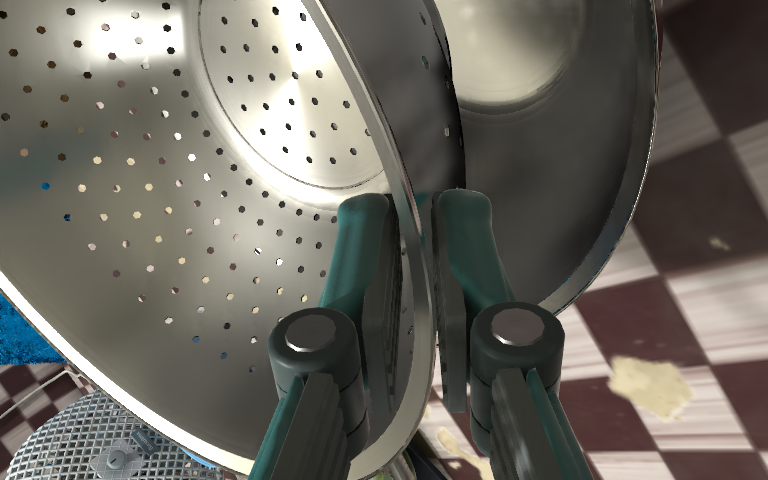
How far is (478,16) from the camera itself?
1.068ft

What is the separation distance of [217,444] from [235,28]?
0.17 meters

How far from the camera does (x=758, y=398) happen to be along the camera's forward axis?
33.5 centimetres

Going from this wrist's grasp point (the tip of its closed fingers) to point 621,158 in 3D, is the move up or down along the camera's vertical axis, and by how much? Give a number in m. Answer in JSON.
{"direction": "up", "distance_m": 0.039}

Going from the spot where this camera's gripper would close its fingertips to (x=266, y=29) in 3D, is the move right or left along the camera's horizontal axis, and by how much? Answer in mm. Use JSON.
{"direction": "left", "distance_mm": 54}

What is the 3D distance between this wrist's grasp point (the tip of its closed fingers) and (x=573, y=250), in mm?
125

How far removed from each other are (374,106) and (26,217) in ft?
0.75

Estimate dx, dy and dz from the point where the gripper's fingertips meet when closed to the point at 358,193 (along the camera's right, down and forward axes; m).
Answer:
(-0.018, -0.027, 0.137)

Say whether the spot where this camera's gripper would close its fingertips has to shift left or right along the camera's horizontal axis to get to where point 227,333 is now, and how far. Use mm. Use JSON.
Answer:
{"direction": "left", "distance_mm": 78}

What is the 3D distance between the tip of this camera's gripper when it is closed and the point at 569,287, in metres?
0.10

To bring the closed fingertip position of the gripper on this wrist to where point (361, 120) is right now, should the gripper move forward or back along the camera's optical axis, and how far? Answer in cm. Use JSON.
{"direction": "forward", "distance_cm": 11.5}

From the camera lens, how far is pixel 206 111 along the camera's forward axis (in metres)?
0.29

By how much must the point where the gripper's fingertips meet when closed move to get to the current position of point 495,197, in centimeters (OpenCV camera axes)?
(5.2, -2.9, 19.3)

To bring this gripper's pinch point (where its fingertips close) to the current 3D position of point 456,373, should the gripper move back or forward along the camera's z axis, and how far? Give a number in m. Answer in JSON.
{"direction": "back", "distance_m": 0.024}

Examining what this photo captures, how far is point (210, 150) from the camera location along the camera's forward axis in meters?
0.30

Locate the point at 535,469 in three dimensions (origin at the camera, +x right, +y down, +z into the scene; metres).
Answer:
(0.019, 0.029, 0.079)

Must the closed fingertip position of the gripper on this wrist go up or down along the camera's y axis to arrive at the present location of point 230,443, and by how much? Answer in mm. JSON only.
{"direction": "down", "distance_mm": 72}

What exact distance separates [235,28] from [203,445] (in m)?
0.17

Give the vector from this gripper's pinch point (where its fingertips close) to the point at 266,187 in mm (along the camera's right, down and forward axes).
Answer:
(-63, -32, 163)

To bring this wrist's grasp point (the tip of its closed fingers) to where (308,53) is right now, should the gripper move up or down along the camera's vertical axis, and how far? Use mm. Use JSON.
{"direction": "up", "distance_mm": 81}
